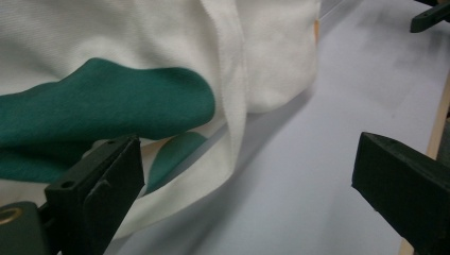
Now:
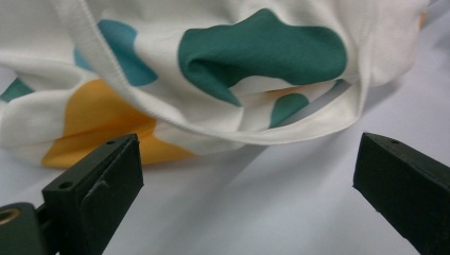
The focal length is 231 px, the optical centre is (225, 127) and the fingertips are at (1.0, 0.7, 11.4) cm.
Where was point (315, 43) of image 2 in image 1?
[174, 86]
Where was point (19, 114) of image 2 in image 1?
out of view
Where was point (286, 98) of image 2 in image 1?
[172, 142]
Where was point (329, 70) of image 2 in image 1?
[194, 117]
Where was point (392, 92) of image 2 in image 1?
[304, 104]
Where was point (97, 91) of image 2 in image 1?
out of view
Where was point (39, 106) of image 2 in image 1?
out of view
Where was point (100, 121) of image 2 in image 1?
out of view
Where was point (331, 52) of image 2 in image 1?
[193, 95]
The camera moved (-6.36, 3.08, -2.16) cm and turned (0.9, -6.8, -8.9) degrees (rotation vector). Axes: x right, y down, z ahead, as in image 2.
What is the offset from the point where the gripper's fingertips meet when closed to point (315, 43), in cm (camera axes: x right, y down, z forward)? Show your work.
In image 1: (174, 86)
Lens distortion: small
Without the rotation = (174, 86) rotated by (-0.9, 6.8, 8.9) degrees = (209, 85)
Shift in x = 209 - 315 = -106 px
Pixels from centre = 209 - 225 = -16 px
Depth = (focal length * move right - pixels from centre * move ahead) / shift = (231 * (-6.36) - (-16) * (-2.16)) / (-106) = (-1469.16 - 34.56) / (-106) = -1503.72 / (-106) = 14.2 cm
Right of the camera = (x - centre x) * depth / focal length = (315 - 225) * 14.2 / 231 = 5.5 cm
Down from the camera = (y - centre y) * depth / focal length = (43 - 127) * 14.2 / 231 = -5.2 cm
Offset = (right, down, depth) - fingertips = (5.5, -5.2, 14.2) - (1.0, 0.7, 11.4) = (4.5, -5.9, 2.8) cm
If I closed now, would that point be between the fingertips? no
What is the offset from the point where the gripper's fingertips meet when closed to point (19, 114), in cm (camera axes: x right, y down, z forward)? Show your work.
In image 1: out of view, so can't triangulate
Depth ~ 12.4 cm
Right of the camera = (x - centre x) * depth / focal length = (19 - 225) * 12.4 / 231 = -11.1 cm
Down from the camera = (y - centre y) * depth / focal length = (114 - 127) * 12.4 / 231 = -0.7 cm
Offset = (right, down, depth) - fingertips = (-11.1, -0.7, 12.4) - (1.0, 0.7, 11.4) = (-12.1, -1.4, 1.0) cm
If I closed now, would that point be between the fingertips? no
